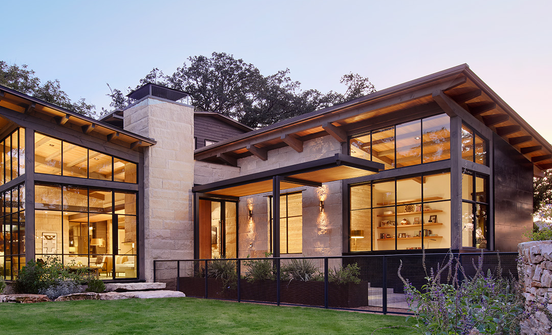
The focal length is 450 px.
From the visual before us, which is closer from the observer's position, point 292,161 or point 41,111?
point 41,111

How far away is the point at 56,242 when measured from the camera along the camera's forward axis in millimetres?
12077

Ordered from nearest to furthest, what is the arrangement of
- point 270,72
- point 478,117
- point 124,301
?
point 124,301 → point 478,117 → point 270,72

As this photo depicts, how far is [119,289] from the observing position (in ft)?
40.9

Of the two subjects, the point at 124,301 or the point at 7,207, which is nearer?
the point at 124,301

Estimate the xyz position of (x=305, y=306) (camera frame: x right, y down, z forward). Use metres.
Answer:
(0.62, 2.96, 9.61)

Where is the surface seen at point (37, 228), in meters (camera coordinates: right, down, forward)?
(-6.48, 1.66, 11.82)

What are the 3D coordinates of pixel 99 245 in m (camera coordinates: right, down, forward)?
(-5.20, 2.30, 12.91)

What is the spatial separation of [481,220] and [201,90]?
27.5 m

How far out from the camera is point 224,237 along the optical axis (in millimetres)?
16595

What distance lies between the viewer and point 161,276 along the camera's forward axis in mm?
13892

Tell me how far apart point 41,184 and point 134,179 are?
2849mm

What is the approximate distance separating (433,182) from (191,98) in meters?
25.9

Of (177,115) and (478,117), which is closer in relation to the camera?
(478,117)

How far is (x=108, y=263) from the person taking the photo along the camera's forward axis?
13091mm

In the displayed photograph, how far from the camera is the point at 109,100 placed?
135 ft

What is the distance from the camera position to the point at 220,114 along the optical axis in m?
21.3

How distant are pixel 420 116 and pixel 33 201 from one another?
10610 millimetres

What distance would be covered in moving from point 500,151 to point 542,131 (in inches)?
768

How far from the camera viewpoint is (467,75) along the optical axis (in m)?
10.5

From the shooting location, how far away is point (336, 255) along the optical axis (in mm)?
13829

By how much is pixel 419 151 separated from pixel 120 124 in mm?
11599

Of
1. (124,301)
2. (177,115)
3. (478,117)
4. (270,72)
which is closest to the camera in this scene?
(124,301)
